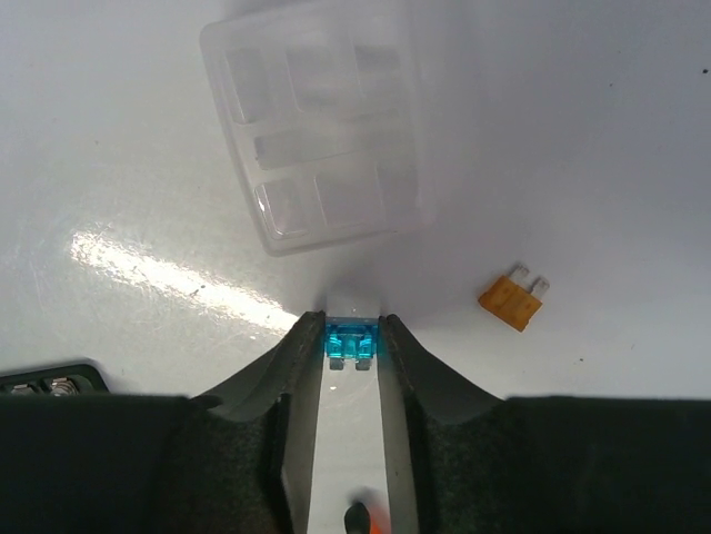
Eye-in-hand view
depth reading for pixel (682,279): 14.6 centimeters
pixel (354,361) depth (from camera): 16.0 centimeters
est. distance pixel (150,156) to pixel (566,354): 15.5 centimeters
pixel (454,340) range from camera: 15.7 centimeters
lens-to-pixel (566,354) distance: 15.9 centimeters
estimated depth of pixel (663,269): 14.4 centimeters
